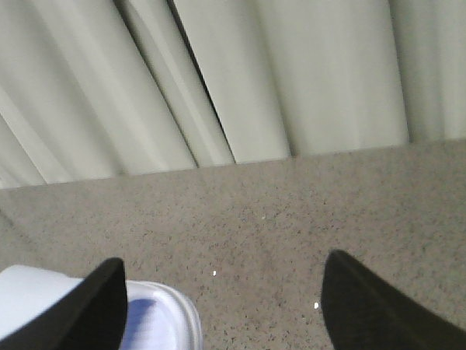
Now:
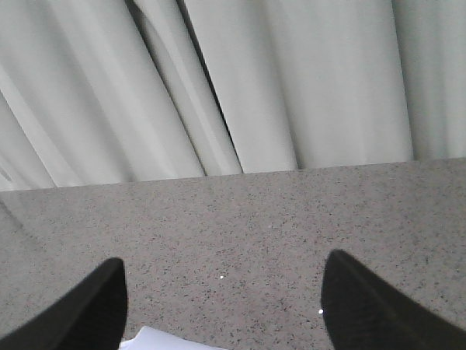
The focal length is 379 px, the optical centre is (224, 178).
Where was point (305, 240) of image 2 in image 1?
[299, 231]
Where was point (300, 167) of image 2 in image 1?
[293, 155]
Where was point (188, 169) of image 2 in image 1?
[179, 160]
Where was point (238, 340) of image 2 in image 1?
[232, 338]
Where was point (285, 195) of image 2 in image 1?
[278, 185]
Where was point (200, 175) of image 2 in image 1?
[192, 166]
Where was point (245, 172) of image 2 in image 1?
[238, 162]
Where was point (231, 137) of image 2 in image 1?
[222, 127]
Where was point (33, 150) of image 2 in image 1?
[20, 147]
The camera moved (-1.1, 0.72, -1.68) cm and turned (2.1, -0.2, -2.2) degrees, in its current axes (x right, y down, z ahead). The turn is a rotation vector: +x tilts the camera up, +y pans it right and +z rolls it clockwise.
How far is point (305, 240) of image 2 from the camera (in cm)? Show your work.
In image 1: (299, 231)
Lens distortion: small
Corrected for the turn = (299, 231) rotated by (-2.1, 0.2, 2.2) degrees = (298, 248)
Shift in y = 248 − 240 = 8 px, too small to triangulate
Estimated depth ≈ 48.5 cm
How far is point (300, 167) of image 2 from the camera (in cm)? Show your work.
In image 1: (293, 155)
Lens distortion: small
Corrected for the turn = (293, 155) rotated by (-2.1, 0.2, 2.2) degrees = (295, 172)
Shift in x = 295 − 300 = -5 px, too small to triangulate
Estimated depth ≈ 63.9 cm
